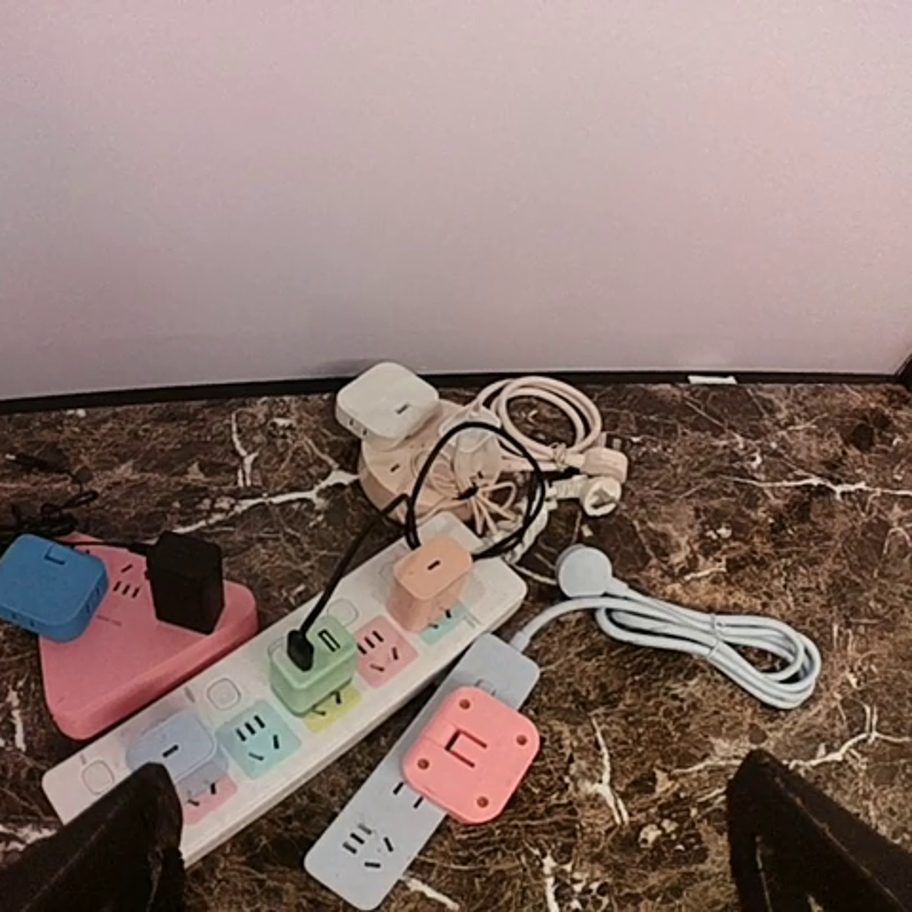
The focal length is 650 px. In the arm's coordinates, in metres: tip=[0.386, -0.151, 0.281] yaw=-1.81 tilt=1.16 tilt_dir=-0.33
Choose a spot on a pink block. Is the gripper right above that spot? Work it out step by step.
Pink block: pixel (130, 656)
Where the gripper would land: (354, 893)
Error right in the image ≈ -0.128 m
Error up in the image ≈ 0.108 m
Image right, in the arm's axes = (cos(yaw), sin(yaw)) = (cos(-1.81), sin(-1.81)) = (-0.237, -0.972)
Image up, in the arm's axes = (-sin(yaw), cos(yaw)) = (0.972, -0.237)
Move = error right × image right + error up × image up = -0.128 × (-0.237, -0.972) + 0.108 × (0.972, -0.237) = (0.135, 0.099) m
New position = tip + move = (0.386, -0.151) + (0.135, 0.099) = (0.521, -0.052) m
Length of the move = √(0.135² + 0.099²) = 0.167 m
Lined up (within 0.02 m)? 0.167 ≥ 0.02, so no
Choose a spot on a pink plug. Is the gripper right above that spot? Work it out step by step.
Pink plug: pixel (472, 755)
Where the gripper would land: (354, 893)
Error right in the image ≈ 0.055 m
Error up in the image ≈ 0.073 m
Image right, in the arm's axes = (cos(yaw), sin(yaw)) = (cos(-1.81), sin(-1.81)) = (-0.237, -0.972)
Image up, in the arm's axes = (-sin(yaw), cos(yaw)) = (0.972, -0.237)
Move = error right × image right + error up × image up = 0.055 × (-0.237, -0.972) + 0.073 × (0.972, -0.237) = (0.058, -0.071) m
New position = tip + move = (0.386, -0.151) + (0.058, -0.071) = (0.444, -0.222) m
Length of the move = √(0.058² + (-0.071)²) = 0.092 m
Lined up (within 0.02 m)? 0.092 ≥ 0.02, so no
